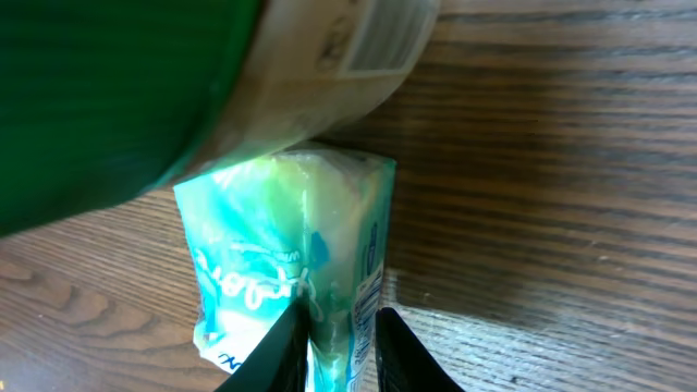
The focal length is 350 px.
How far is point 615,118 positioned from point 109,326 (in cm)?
23.1

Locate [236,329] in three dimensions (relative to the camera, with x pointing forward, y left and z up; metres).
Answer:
(0.103, 0.032, -0.039)

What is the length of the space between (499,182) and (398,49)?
0.128ft

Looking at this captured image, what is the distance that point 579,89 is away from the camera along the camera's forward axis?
72mm

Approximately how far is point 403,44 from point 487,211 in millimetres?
45

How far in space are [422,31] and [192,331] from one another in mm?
151

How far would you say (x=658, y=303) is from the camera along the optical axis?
0.08 metres

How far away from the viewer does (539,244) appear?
0.08 m

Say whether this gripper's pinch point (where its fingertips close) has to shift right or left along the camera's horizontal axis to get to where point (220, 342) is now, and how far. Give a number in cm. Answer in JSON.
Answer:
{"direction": "left", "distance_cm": 3.8}

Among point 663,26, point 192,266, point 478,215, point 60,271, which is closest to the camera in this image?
point 663,26

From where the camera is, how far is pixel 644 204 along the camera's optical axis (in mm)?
74

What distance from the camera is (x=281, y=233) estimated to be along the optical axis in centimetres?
8.3

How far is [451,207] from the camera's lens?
0.297ft

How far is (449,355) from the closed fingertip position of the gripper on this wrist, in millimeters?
35

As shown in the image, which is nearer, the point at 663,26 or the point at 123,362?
the point at 663,26

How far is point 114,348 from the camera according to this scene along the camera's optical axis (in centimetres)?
19.2

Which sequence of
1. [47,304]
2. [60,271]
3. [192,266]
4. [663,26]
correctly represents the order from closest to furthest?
[663,26]
[192,266]
[60,271]
[47,304]

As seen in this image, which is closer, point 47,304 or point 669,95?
point 669,95

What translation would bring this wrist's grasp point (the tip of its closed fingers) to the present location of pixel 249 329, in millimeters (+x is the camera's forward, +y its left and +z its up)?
(6, 27, -4)

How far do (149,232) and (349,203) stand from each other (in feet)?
0.36

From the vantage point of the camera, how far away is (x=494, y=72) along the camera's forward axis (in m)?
0.08

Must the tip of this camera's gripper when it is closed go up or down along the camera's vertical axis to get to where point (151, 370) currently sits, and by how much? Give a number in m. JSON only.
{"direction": "down", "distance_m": 0.057}

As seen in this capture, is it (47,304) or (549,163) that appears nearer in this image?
(549,163)

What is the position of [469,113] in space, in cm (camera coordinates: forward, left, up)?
(8.2, -2.9, 1.9)

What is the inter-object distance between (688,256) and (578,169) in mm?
28

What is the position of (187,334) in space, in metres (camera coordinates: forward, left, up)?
(0.158, 0.071, -0.063)

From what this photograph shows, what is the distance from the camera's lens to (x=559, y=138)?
0.249ft
